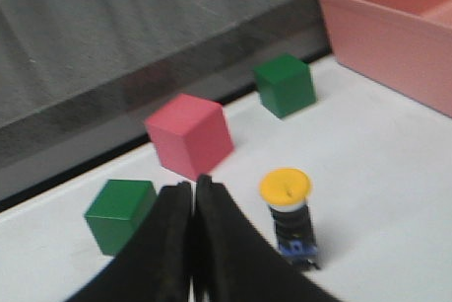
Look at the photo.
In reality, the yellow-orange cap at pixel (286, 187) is 3.6 cm wide.
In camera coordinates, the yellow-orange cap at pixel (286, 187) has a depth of 34.4 cm.
